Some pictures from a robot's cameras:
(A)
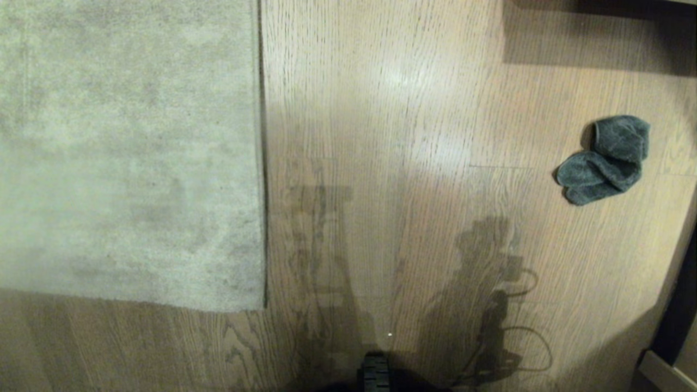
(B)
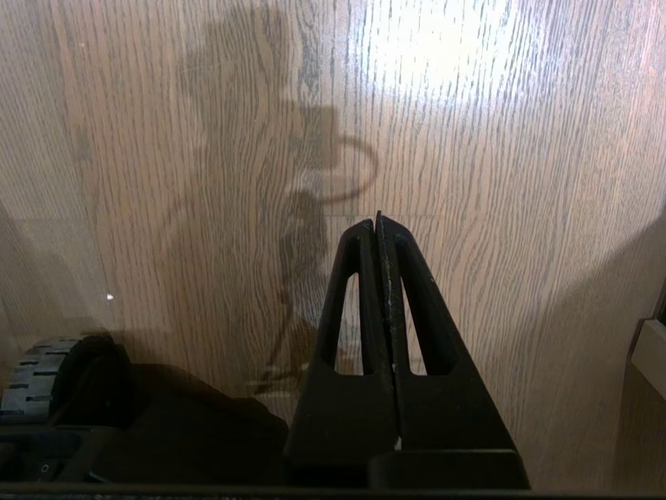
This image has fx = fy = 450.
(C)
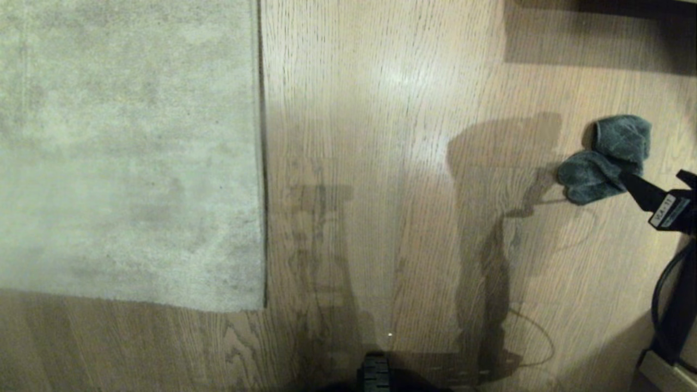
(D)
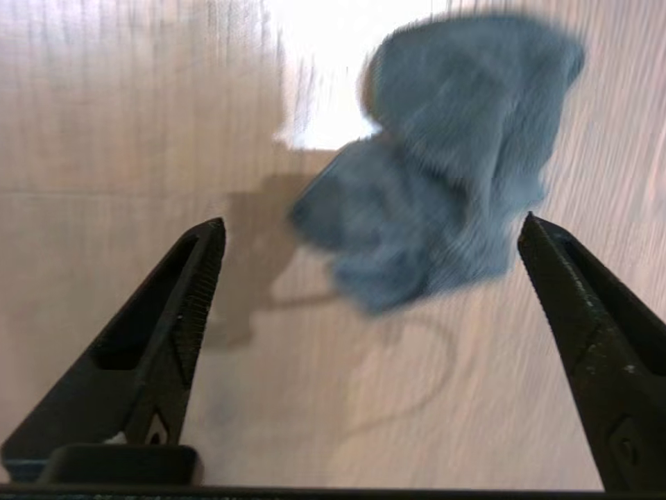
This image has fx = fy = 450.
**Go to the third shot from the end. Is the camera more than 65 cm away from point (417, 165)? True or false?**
false

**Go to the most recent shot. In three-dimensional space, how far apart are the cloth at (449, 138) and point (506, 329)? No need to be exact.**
Roughly 16 cm in a straight line.

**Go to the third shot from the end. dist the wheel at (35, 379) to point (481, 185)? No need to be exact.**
roughly 49 cm

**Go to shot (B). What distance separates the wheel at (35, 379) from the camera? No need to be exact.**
I'd say 43 cm.

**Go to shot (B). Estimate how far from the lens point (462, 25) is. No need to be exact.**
Close to 40 cm.

